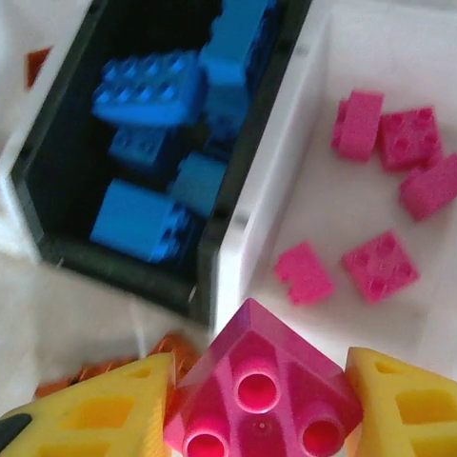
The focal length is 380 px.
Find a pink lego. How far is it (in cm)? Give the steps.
Pixel: (380, 267)
Opposite edges: (354, 281), (405, 253)
Span in the image = √((405 - 354)² + (281 - 253)²) = 58 px
Actual span ≈ 3.2 cm
Depth = focal length × actual span / span in the image = 380 × 3.2 / 58 = 21.0 cm
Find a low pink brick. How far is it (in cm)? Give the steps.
Pixel: (300, 268)
Opposite edges: (288, 251), (317, 301)
Span in the image = √((317 - 288)² + (301 - 251)²) = 58 px
Actual span ≈ 3.1 cm
Depth = focal length × actual span / span in the image = 380 × 3.1 / 58 = 20.3 cm
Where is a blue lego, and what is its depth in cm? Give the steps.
Pixel: (158, 89)
Opposite edges: (149, 55), (149, 125)
Span in the image = 125 - 55 = 70 px
Actual span ≈ 3.6 cm
Depth = focal length × actual span / span in the image = 380 × 3.6 / 70 = 19.5 cm
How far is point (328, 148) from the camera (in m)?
0.247
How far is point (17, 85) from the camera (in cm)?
29.7
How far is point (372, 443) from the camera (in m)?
0.069
